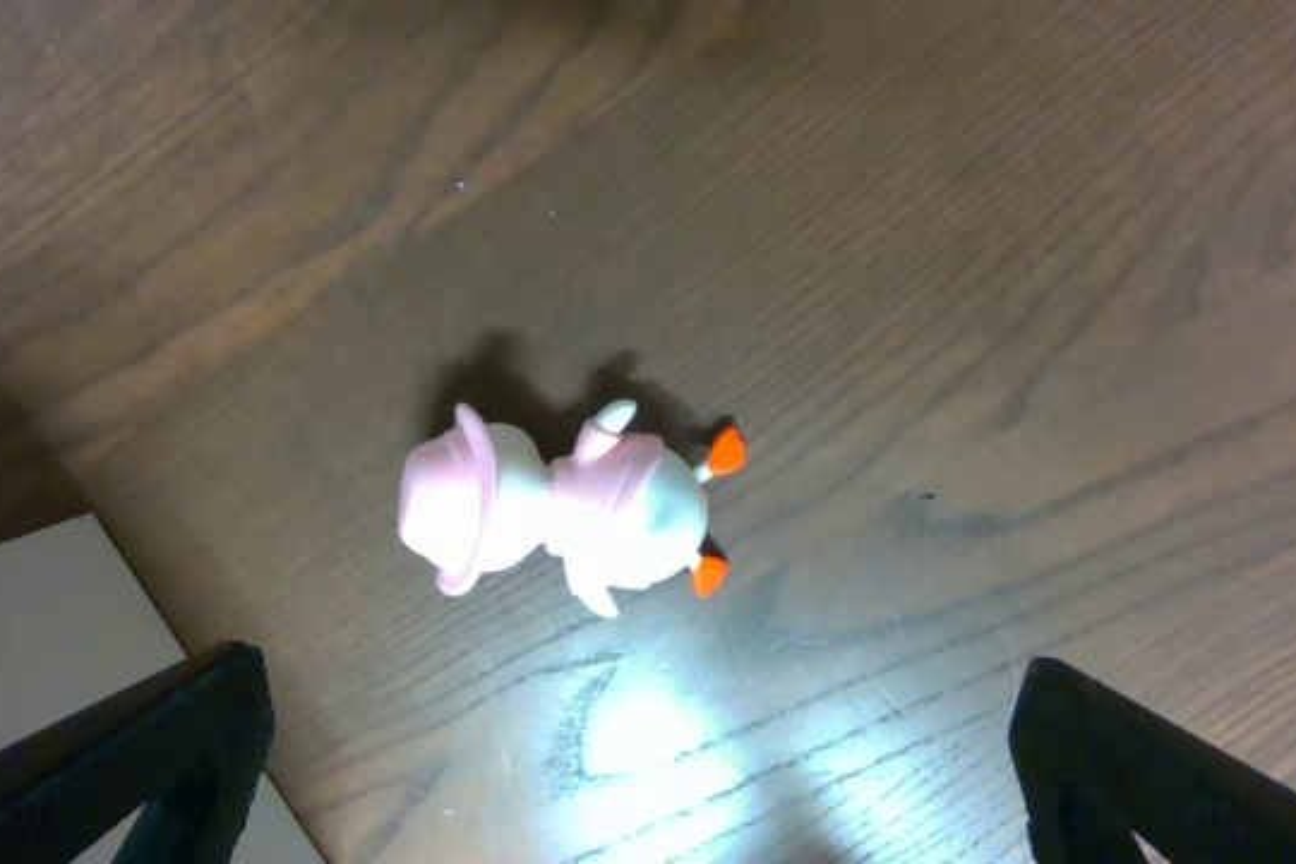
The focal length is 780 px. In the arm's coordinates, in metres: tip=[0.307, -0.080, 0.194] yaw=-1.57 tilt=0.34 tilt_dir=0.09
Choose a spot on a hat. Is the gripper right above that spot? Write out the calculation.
Hat: pixel (452, 464)
Where the gripper would land: (646, 488)
Gap right in the image ≈ -0.064 m
Gap up in the image ≈ 0.008 m
Image right, in the arm's axes = (cos(yaw), sin(yaw)) = (cos(-1.57), sin(-1.57)) = (0.001, -1.000)
Image up, in the arm's axes = (-sin(yaw), cos(yaw)) = (1.000, 0.001)
Move = gap right × image right + gap up × image up = -0.064 × (0.001, -1.000) + 0.008 × (1.000, 0.001) = (0.008, 0.064) m
New position = tip + move = (0.307, -0.080) + (0.008, 0.064) = (0.315, -0.016) m
Distance to move = √(0.008² + 0.064²) = 0.064 m
Lined up (within 0.02 m)? 0.064 ≥ 0.02, so no
